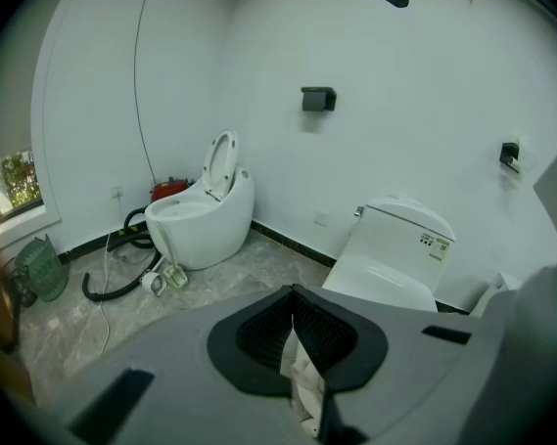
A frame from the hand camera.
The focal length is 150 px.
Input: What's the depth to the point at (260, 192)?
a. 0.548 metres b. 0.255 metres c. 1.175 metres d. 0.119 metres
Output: c.
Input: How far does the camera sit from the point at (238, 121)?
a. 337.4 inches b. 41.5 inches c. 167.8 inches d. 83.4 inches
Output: b.
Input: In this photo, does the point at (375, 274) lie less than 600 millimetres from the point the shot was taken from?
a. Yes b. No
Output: a.
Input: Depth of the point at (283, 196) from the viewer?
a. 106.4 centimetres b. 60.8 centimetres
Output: a.
